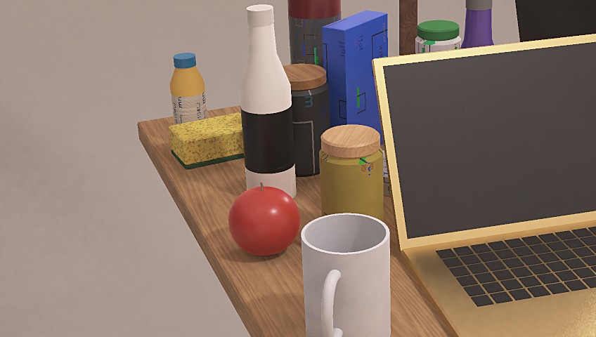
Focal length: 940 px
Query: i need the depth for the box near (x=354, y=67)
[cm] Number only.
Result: 118.1
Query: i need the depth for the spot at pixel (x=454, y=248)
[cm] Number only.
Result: 97.1
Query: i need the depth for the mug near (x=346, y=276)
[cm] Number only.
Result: 79.3
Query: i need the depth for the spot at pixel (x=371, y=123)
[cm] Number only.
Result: 124.0
